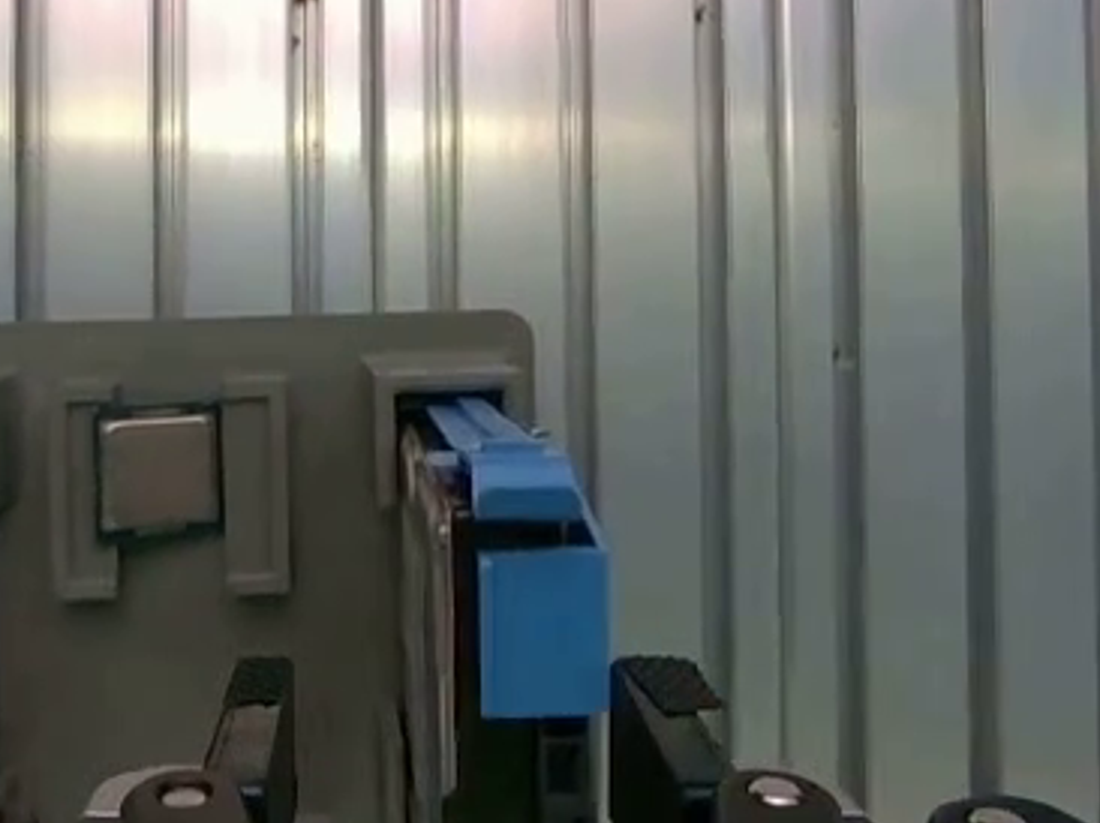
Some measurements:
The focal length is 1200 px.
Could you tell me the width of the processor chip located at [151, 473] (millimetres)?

It measures about 32 mm.

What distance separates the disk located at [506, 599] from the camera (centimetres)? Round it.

Estimated at 19 cm.

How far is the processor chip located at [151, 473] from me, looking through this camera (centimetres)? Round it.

It's roughly 33 cm from the lens.

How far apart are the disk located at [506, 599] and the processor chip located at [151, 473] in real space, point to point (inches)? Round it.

That's roughly 6 in.

